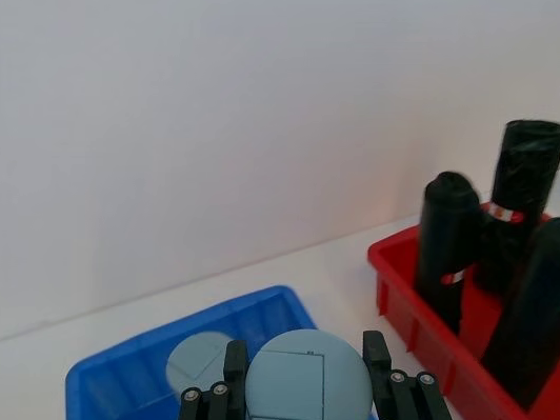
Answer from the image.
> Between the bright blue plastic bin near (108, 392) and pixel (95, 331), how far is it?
0.118 m
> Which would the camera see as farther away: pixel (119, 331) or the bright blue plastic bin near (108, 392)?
pixel (119, 331)
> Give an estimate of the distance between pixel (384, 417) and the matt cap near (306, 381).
0.031 m
